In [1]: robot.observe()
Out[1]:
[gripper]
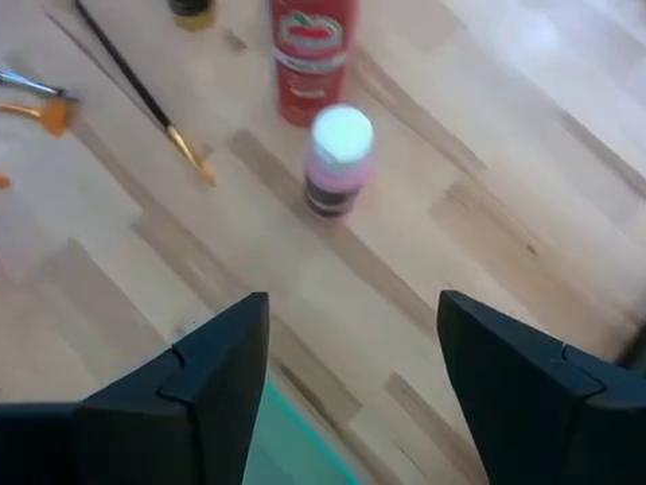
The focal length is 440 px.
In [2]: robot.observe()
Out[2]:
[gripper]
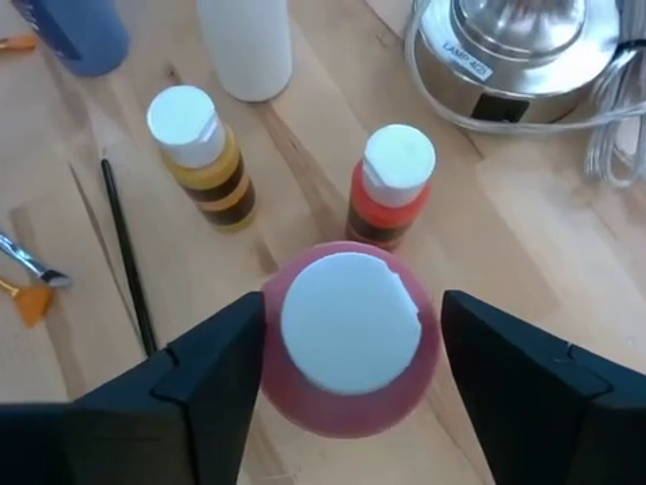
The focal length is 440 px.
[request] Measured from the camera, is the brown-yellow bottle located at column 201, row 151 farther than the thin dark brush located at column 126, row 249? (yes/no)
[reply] no
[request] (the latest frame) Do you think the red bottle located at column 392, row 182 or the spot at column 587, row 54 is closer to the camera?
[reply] the red bottle located at column 392, row 182
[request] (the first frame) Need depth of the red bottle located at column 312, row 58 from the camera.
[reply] 22.4 centimetres
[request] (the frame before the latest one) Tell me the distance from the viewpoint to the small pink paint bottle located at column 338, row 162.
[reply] 19.4 centimetres
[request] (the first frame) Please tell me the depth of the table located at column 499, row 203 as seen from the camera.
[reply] 29.8 centimetres
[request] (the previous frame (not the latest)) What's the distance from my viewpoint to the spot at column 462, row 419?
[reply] 26.8 centimetres
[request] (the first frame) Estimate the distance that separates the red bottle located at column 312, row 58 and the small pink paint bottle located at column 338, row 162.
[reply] 6.7 centimetres
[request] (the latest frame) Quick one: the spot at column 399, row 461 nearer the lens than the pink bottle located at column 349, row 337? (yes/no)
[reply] no
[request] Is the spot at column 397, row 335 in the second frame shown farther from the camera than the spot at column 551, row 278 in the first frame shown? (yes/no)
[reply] no
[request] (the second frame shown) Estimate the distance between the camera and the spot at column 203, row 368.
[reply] 6.7 centimetres
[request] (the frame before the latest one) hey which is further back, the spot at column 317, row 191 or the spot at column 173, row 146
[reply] the spot at column 173, row 146
